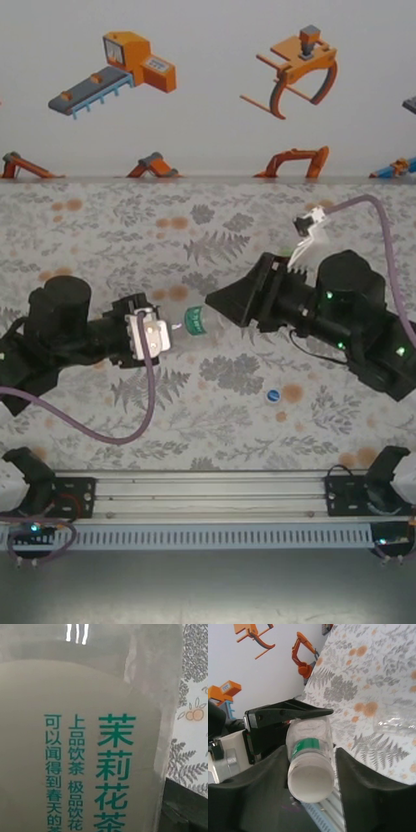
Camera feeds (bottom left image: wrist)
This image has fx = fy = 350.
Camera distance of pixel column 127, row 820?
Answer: 0.082 m
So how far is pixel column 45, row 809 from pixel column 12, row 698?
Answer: 0.026 m
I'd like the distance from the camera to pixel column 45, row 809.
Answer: 0.077 m
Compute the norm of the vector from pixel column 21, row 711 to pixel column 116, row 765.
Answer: 0.022 m
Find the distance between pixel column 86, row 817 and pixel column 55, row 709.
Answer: 0.026 m
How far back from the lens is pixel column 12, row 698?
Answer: 0.067 m
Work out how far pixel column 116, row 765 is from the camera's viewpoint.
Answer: 0.074 m
